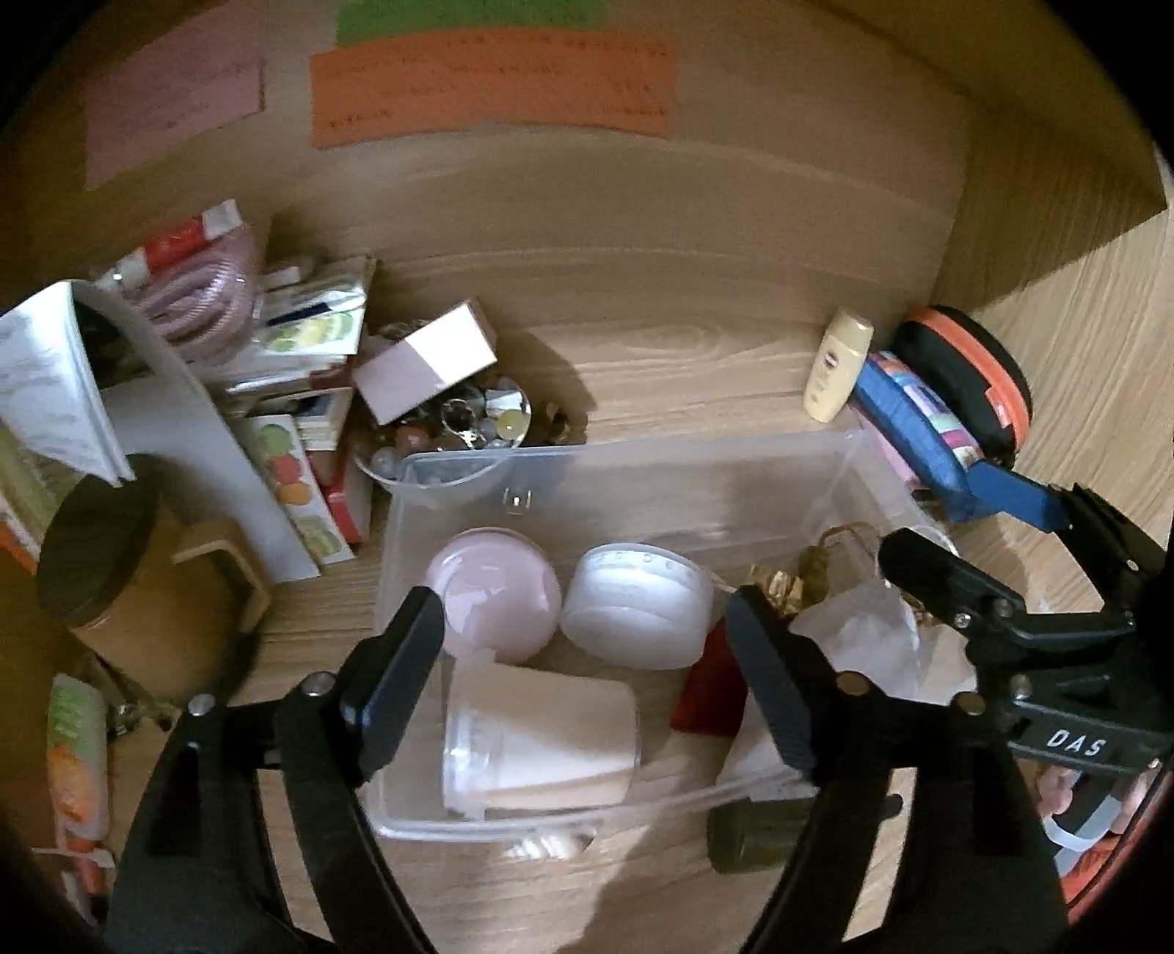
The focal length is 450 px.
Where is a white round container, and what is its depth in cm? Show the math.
Position in the image: (637, 604)
Opposite edges: (569, 589), (709, 624)
Size in pixels = √((709 - 569)² + (624 - 589)²) = 144 px
Real size ≈ 6.0 cm
Distance from the camera = focal length × real size / size in pixels = 450 × 6.0 / 144 = 18.8 cm
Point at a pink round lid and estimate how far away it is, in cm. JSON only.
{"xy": [495, 584], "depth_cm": 17.8}
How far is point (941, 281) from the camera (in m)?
0.315
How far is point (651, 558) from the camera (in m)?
0.176
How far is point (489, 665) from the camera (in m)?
0.147
